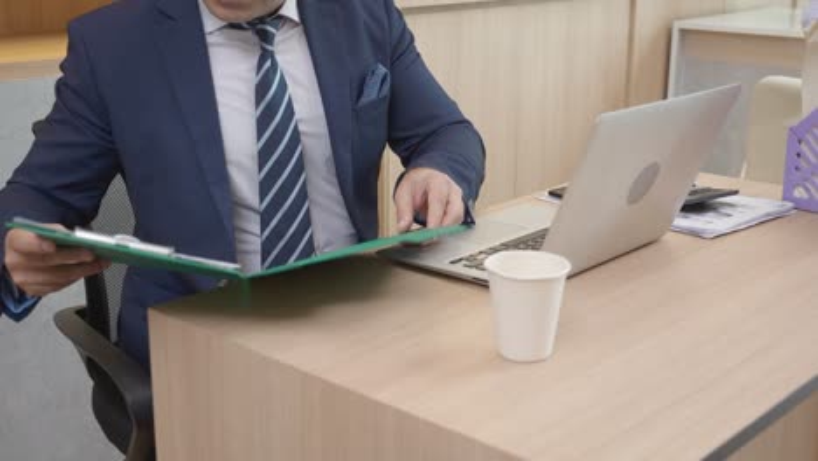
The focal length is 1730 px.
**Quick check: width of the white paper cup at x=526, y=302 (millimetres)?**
64

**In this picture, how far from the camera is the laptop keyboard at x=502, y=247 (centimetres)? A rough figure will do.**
190

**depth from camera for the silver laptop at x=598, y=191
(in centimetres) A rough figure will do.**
174

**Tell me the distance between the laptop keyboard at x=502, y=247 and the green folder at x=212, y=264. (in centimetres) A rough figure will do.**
47

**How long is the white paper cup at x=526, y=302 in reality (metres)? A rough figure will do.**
0.10

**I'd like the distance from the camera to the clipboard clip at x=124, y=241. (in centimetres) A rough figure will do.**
154

